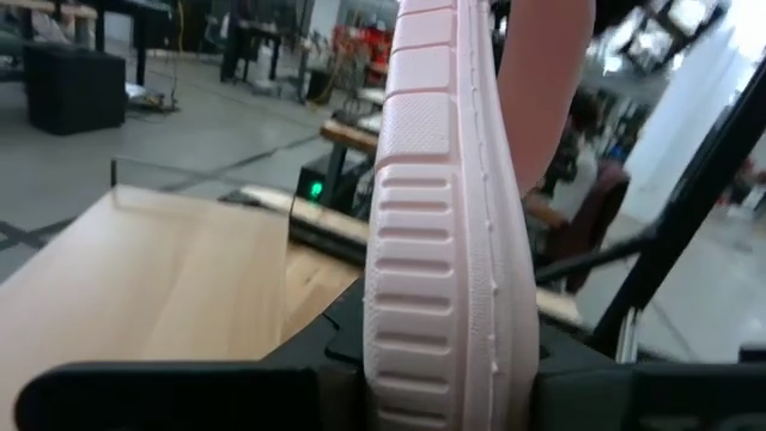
Q1. What's the left-right separation from the fingertips to the shelf board at (168, 269)?
A1. For the shelf board at (168, 269): 0.202 m left.

Q2. After going 0.3 m forward, am I still short of the shelf board at (168, 269)? True or false?
A2. false

Q3. Hey, is the slide at (437, 228) within 0.03 m of your fingertips right now? True or false?
A3. false

